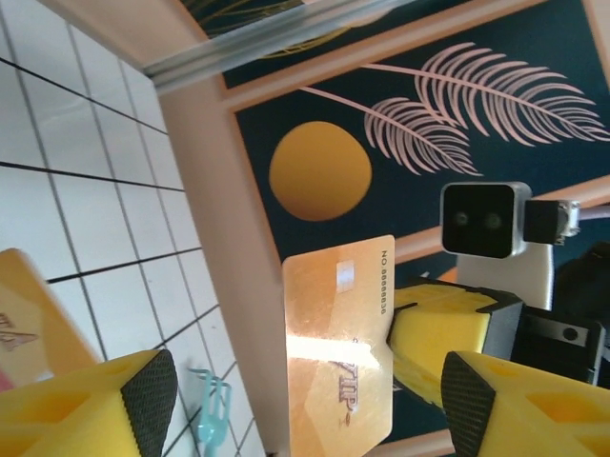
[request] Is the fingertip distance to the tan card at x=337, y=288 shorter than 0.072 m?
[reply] Yes.
